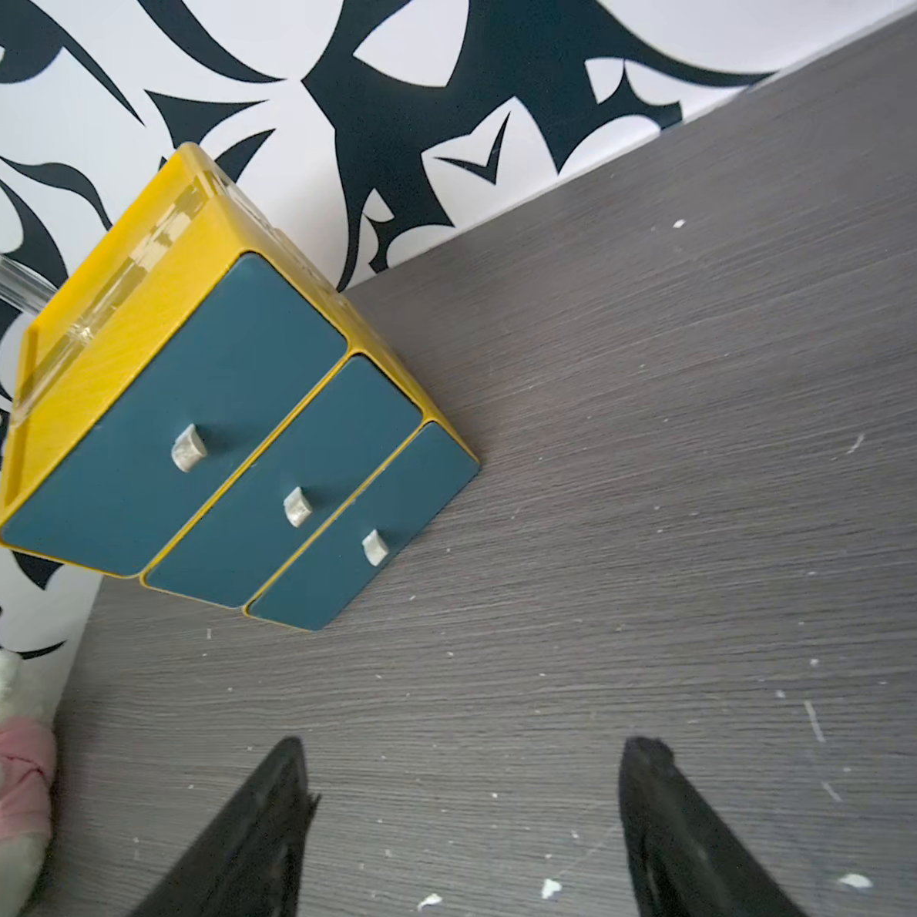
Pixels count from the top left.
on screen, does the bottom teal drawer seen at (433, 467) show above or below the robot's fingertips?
above
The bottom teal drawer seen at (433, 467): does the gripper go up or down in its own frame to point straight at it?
down
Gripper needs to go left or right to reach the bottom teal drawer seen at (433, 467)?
left
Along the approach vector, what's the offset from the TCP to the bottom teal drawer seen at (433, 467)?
0.271 m
